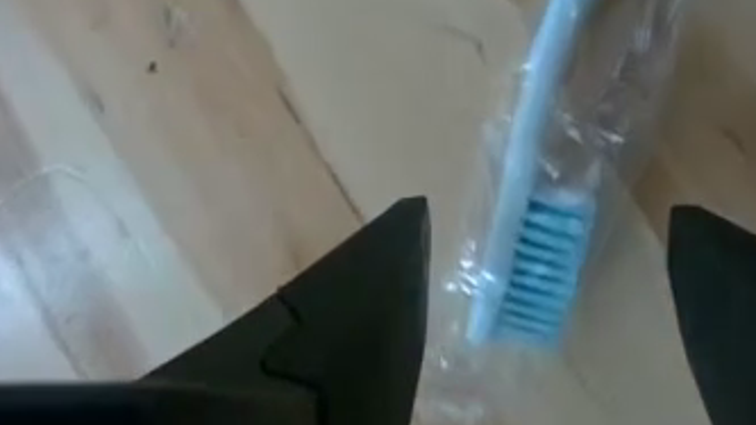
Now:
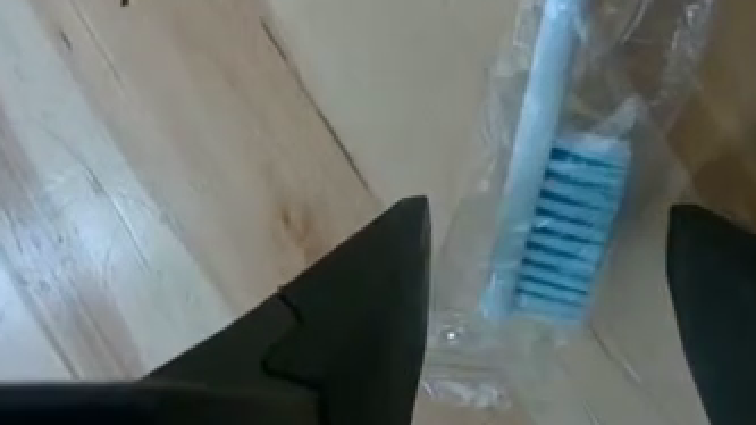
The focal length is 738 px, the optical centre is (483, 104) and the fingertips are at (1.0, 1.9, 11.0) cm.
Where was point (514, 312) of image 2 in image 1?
[497, 340]
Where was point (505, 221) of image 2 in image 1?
[489, 264]
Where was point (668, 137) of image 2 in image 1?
[632, 191]
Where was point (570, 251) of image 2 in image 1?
[545, 289]
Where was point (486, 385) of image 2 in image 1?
[473, 406]
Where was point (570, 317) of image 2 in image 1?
[546, 345]
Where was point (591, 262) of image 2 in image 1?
[563, 299]
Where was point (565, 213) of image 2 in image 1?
[540, 257]
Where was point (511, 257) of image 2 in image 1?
[495, 290]
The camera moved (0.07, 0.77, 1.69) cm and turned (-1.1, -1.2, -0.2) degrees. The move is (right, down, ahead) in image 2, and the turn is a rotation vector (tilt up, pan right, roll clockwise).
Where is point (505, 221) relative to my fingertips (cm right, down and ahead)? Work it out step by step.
Match in image 1: (489, 264)
Lens distortion: small
Corrected for the turn = (489, 264) rotated by (1.1, 1.2, 0.2) degrees = (504, 249)
Shift in y = 249 - 221 = 28 px
Pixels from centre = 249 - 104 = 145 px
Depth = (focal length * move down - pixels from centre * move ahead) / shift = (738 * 0.77 - 145 * 1.69) / 28 = (568.26 - 245.05) / 28 = 323.21 / 28 = 11.5 cm
Right of the camera = (x - centre x) * depth / focal length = (505 - 483) * 11.5 / 738 = 0.3 cm
Down from the camera = (y - centre y) * depth / focal length = (221 - 104) * 11.5 / 738 = 1.8 cm
From the fingertips = (right, down, depth) - fingertips = (0.3, 1.8, 11.5) - (1.0, 1.9, 11.0) = (-0.7, -0.1, 0.5) cm
Is that point where the fingertips would close? maybe
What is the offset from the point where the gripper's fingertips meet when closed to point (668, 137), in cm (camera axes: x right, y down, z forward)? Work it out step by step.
Match in image 1: (632, 191)
Lens distortion: small
Corrected for the turn = (632, 191) rotated by (1.1, 1.2, 0.2) degrees = (648, 178)
Shift in y = 178 - 137 = 41 px
Pixels from centre = 178 - 104 = 74 px
Depth = (focal length * move down - pixels from centre * move ahead) / shift = (738 * 0.77 - 74 * 1.69) / 41 = (568.26 - 125.06) / 41 = 443.2 / 41 = 10.8 cm
Right of the camera = (x - centre x) * depth / focal length = (668 - 483) * 10.8 / 738 = 2.7 cm
Down from the camera = (y - centre y) * depth / focal length = (137 - 104) * 10.8 / 738 = 0.5 cm
From the fingertips = (right, down, depth) - fingertips = (2.7, 0.5, 10.8) - (1.0, 1.9, 11.0) = (1.7, -1.4, -0.2) cm
Is that point where the fingertips would close? maybe
